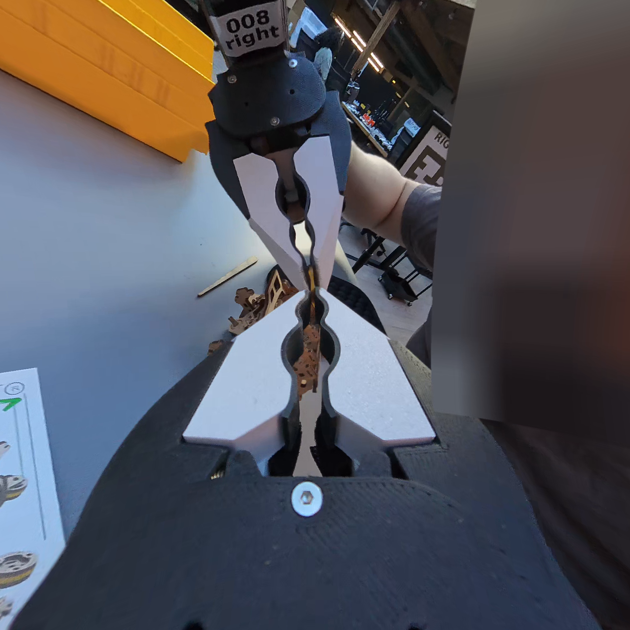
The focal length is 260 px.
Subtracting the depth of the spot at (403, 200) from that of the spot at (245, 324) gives -185 millimeters.
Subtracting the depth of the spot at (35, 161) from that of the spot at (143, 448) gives -152 millimeters.
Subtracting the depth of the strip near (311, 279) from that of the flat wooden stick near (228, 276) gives 110 millimeters.
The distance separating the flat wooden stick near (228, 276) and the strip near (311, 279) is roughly 141 millimeters.
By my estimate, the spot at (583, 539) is 236 millimeters from the camera.
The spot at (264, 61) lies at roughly 172 millimeters from the camera.
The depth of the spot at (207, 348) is 212 millimeters.
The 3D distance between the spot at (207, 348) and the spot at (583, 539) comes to 370 millimeters.
